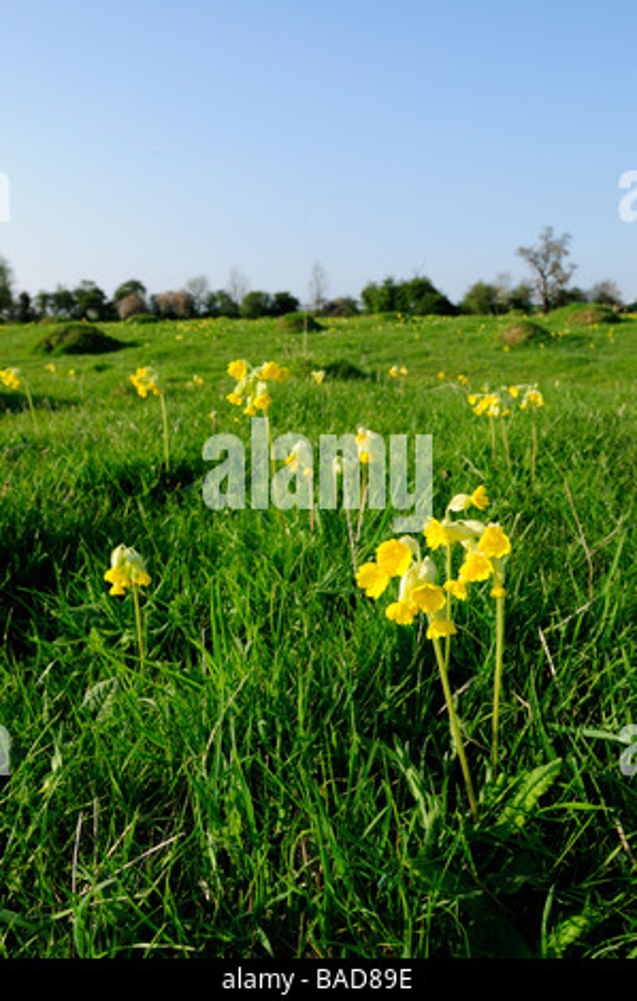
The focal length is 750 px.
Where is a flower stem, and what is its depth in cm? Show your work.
Location: (454, 727)
Opposite edges: (435, 637), (476, 818)
Apparent size = √((476 − 435)² + (818 − 637)²) = 186 px
Real size ≈ 10.5 cm
Distance = focal length × real size / apparent size = 750 × 10.5 / 186 = 42.3 cm
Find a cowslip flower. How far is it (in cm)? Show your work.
Location: (416, 605)
Opposite edges: (393, 539), (476, 816)
Apparent size = √((476 − 393)² + (816 − 539)²) = 289 px
Real size ≈ 15.8 cm
Distance = focal length × real size / apparent size = 750 × 15.8 / 289 = 41.0 cm
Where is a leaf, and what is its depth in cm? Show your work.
Location: (527, 797)
Opposite edges: (499, 833), (557, 759)
Apparent size = √((557 − 499)² + (833 − 759)²) = 94 px
Real size ≈ 5.6 cm
Distance = focal length × real size / apparent size = 750 × 5.6 / 94 = 44.7 cm
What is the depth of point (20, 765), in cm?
49.4
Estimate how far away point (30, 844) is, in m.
0.46
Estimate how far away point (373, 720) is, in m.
0.50
